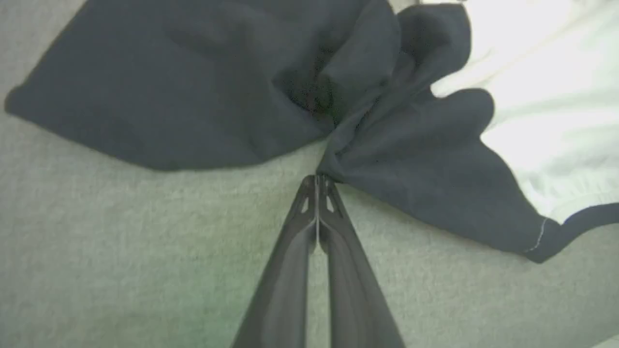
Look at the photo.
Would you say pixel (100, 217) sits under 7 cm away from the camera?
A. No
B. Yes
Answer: A
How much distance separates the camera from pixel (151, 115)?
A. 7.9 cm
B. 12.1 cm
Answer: B
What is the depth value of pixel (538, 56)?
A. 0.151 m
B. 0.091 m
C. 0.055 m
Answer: A
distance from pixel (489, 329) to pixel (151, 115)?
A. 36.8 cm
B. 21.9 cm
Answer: B
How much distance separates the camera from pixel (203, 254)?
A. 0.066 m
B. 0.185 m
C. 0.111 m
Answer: C
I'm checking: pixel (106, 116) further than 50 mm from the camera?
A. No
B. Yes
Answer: B
